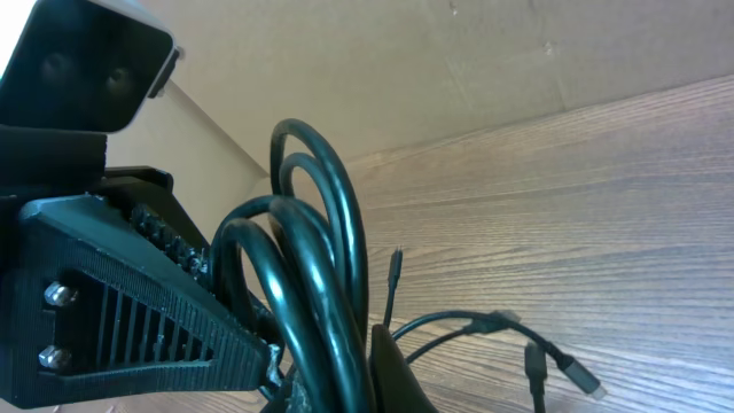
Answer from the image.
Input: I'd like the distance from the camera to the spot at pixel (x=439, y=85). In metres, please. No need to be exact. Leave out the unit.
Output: 0.66
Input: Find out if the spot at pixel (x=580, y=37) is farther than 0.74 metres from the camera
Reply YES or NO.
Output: NO
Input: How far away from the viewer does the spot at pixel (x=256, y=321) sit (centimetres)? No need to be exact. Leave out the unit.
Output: 11
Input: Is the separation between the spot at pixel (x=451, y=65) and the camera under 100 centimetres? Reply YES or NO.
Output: YES
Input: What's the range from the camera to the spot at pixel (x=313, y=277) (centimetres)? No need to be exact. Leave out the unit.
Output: 7
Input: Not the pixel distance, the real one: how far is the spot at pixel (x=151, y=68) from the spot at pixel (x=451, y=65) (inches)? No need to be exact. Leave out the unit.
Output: 22
